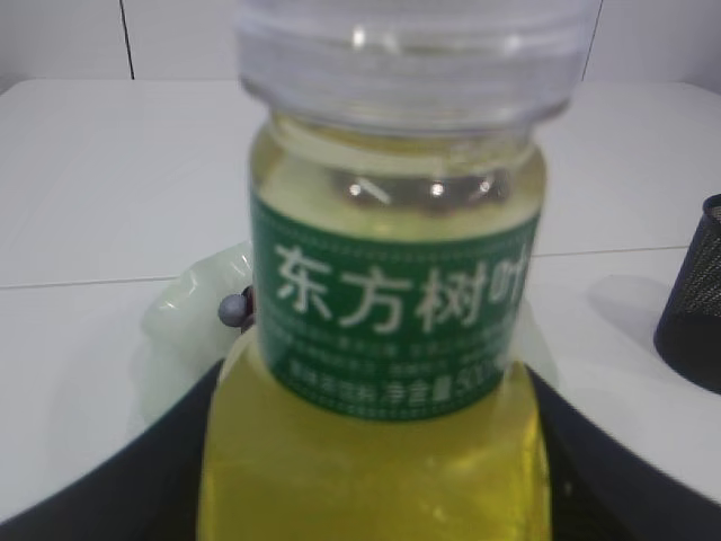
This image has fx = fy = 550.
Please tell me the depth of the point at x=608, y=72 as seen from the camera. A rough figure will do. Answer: 104 cm.
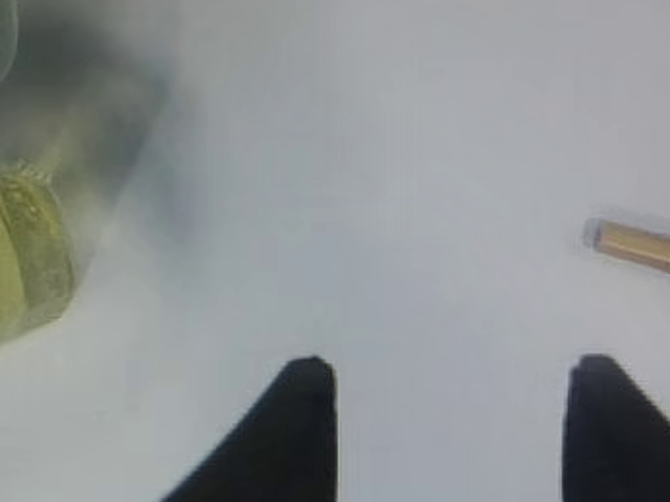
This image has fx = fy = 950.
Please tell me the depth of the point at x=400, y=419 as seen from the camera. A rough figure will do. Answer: 38 cm.
